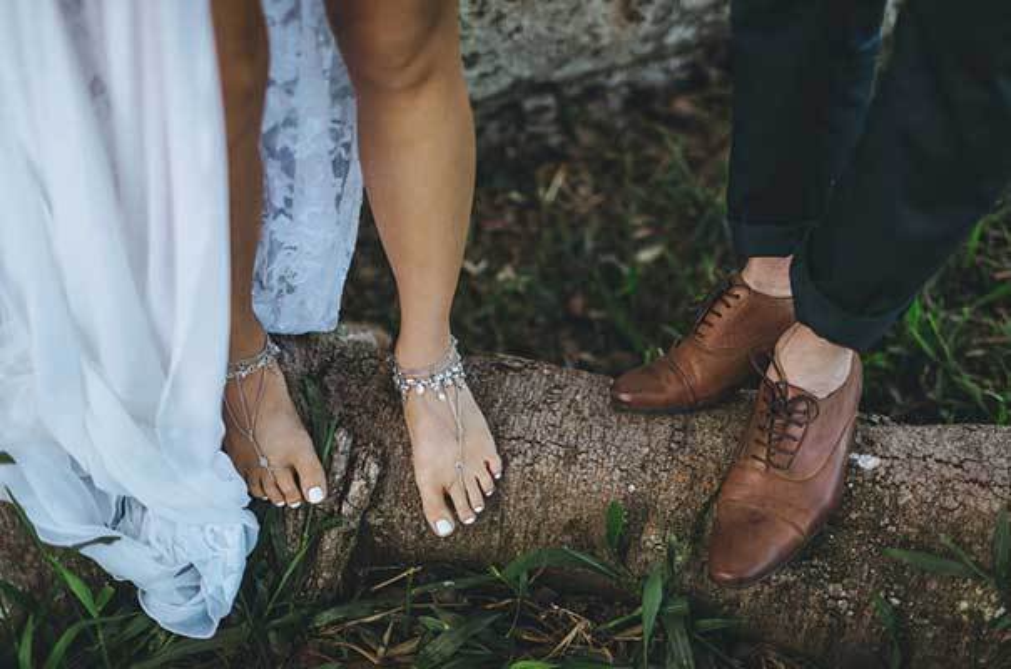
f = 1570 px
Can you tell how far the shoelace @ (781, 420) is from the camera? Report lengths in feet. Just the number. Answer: 5.1
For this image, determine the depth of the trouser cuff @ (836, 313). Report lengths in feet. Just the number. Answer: 4.8
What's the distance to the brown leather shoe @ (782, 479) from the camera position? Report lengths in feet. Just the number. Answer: 5.1
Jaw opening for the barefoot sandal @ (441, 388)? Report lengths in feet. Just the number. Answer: 0.2
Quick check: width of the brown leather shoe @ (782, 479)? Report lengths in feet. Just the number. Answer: 0.4
